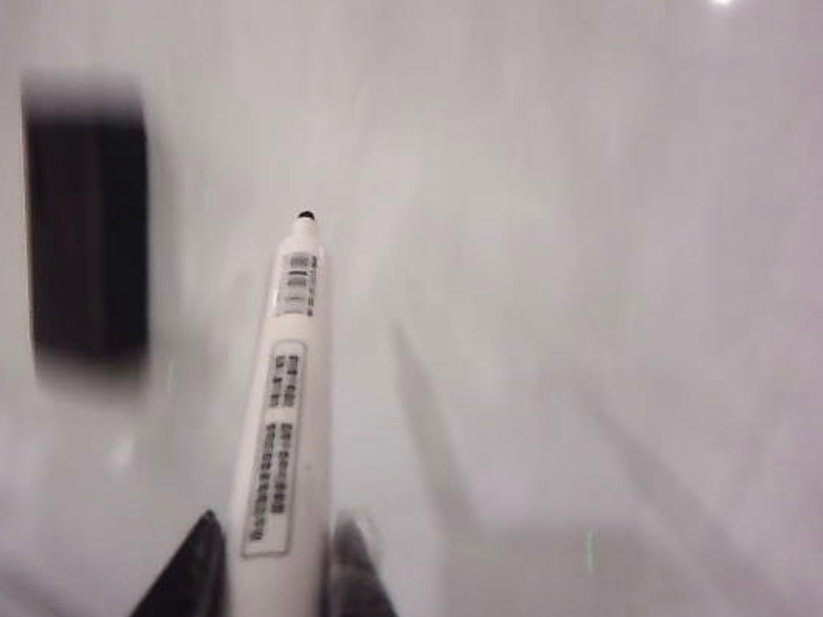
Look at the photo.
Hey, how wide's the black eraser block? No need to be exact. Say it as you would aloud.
six centimetres
